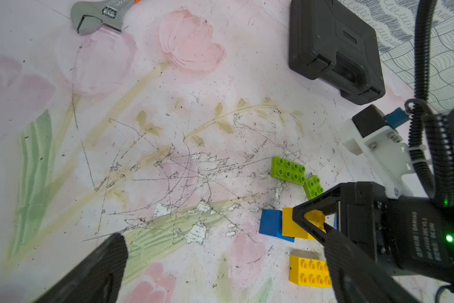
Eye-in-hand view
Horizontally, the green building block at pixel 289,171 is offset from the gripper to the right.
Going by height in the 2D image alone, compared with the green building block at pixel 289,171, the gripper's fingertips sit lower.
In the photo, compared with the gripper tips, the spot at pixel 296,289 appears lower.
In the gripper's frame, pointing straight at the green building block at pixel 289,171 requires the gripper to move down.
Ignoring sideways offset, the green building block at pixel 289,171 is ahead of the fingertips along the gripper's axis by 8.5 inches.
